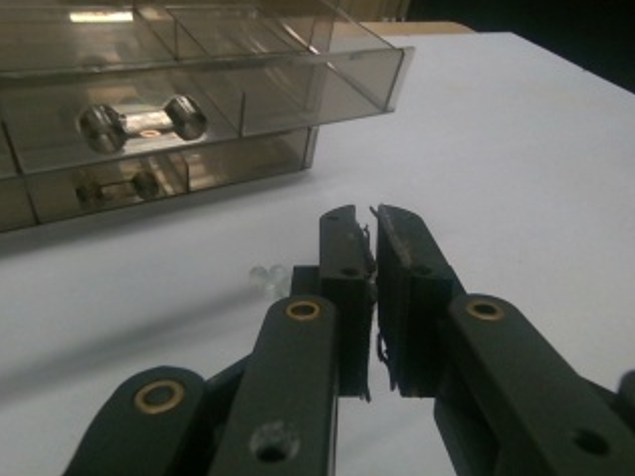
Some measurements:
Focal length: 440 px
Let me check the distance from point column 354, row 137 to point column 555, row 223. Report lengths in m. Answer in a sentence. The distance of point column 354, row 137 from point column 555, row 223 is about 0.147m.
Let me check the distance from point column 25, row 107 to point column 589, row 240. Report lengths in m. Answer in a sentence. The distance of point column 25, row 107 from point column 589, row 240 is about 0.298m.
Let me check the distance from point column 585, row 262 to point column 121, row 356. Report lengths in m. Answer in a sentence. The distance of point column 585, row 262 from point column 121, row 356 is about 0.250m.
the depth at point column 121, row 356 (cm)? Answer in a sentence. The estimated depth of point column 121, row 356 from the camera is 16.2cm.
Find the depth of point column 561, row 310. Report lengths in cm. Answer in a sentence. Looking through the camera, point column 561, row 310 is about 21.9cm away.
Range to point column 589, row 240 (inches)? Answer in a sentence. Point column 589, row 240 lies at roughly 10.7in from the camera.
